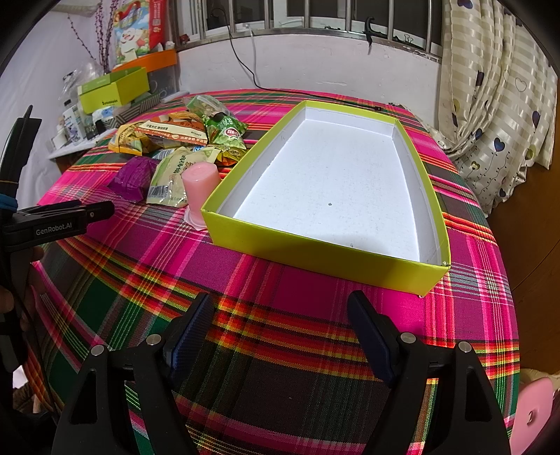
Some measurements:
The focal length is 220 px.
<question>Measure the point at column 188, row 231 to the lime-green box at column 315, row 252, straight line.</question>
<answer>10.2 cm</answer>
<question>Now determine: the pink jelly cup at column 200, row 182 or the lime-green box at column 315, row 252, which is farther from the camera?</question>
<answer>the pink jelly cup</answer>
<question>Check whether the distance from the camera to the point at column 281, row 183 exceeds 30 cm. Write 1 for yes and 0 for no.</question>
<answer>0</answer>
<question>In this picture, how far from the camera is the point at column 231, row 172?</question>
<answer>14.8 cm</answer>
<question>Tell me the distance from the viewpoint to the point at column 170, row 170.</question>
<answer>18.2 cm</answer>
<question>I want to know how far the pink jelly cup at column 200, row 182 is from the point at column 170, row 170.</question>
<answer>7.3 cm</answer>
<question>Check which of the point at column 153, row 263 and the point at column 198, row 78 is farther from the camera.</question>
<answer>the point at column 198, row 78</answer>
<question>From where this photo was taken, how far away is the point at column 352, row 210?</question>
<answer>16.5 cm</answer>
